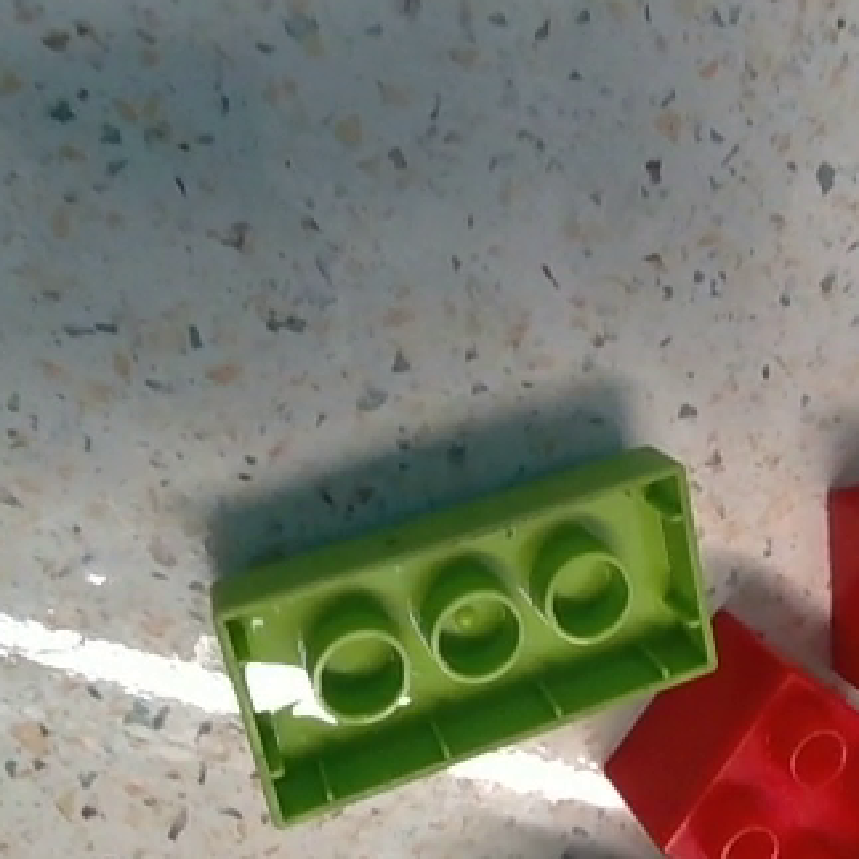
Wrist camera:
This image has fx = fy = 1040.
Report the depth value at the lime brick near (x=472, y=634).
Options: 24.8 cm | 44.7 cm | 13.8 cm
13.8 cm

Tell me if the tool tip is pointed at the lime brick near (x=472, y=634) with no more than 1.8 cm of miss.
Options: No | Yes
No

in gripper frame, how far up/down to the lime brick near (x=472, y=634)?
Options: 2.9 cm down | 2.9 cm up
2.9 cm down

